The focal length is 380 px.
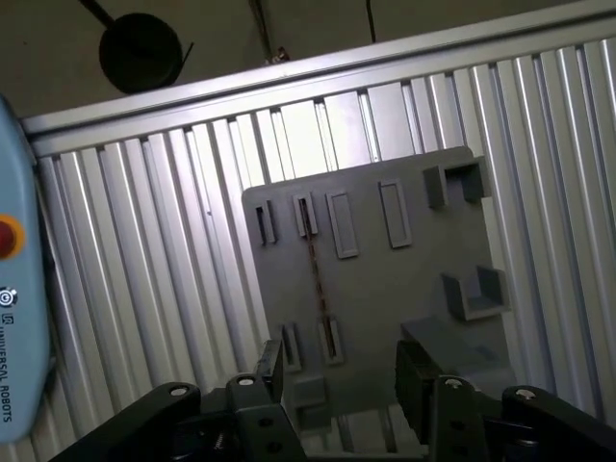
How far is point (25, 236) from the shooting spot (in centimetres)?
30.5

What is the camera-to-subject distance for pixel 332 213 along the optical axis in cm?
32.4

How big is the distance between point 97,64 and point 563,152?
1.273m

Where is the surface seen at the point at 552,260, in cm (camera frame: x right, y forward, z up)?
(22.3, 34.3, -2.3)

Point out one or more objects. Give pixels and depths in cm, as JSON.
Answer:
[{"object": "ram", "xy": [314, 272], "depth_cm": 33.2}, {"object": "grey tray", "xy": [385, 288], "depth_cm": 33.5}, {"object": "ribbed desk", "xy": [144, 270], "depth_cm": 34.0}, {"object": "pale blue pendant", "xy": [14, 317], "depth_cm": 30.7}]

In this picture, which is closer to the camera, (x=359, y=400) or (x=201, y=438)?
(x=201, y=438)

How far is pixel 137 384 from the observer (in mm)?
344

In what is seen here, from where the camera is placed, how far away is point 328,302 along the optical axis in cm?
33.6

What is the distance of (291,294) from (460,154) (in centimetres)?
19.2

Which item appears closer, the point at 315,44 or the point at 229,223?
the point at 229,223

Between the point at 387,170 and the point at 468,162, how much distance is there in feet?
0.215

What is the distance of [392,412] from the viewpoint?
0.349m

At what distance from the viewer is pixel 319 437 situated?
34.9cm

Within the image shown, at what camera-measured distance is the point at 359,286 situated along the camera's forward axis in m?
0.335

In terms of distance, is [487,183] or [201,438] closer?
[201,438]

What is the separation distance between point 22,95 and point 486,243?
1396 millimetres

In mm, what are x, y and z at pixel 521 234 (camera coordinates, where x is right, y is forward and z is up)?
(193, 342, 1)

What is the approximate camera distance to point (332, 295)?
33.5 cm
